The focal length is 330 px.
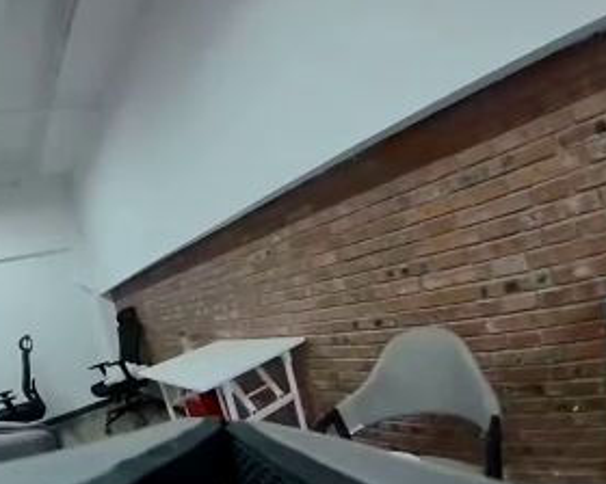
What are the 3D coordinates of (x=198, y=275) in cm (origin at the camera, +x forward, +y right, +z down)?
(213.0, -70.7, 22.8)

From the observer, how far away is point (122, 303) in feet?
11.09

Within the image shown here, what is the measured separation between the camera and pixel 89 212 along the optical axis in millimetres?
3249

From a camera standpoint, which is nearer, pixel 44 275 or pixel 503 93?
pixel 503 93

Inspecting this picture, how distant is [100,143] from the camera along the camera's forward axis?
2.68 m

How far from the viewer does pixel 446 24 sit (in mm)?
846

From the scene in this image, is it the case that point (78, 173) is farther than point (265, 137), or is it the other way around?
point (78, 173)

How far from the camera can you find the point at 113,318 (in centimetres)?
363.8

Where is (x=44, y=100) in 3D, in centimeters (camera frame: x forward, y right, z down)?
(221.9, -223.2, -134.7)

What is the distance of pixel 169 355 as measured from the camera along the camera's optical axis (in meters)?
2.67

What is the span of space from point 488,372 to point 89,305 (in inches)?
161.98

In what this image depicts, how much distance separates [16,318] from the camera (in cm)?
277.7

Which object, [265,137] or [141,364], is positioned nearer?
[265,137]

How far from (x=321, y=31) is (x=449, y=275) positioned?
95.1 cm

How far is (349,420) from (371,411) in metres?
0.08

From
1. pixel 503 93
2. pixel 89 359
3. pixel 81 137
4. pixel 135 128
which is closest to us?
pixel 503 93

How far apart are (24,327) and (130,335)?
4.702 ft

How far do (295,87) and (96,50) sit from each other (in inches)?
77.03

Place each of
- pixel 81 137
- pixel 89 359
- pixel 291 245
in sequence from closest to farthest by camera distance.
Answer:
pixel 291 245 → pixel 81 137 → pixel 89 359

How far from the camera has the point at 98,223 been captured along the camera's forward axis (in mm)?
3075

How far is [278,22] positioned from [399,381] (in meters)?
1.39

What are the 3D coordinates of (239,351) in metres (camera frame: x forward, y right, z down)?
(1.603, -0.314, 0.565)

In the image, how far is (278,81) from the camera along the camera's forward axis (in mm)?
1259
